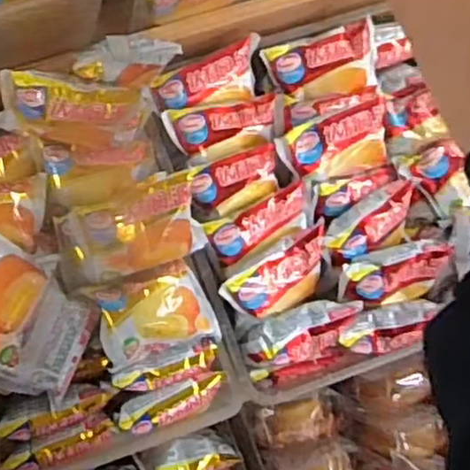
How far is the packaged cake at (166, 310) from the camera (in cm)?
53.8
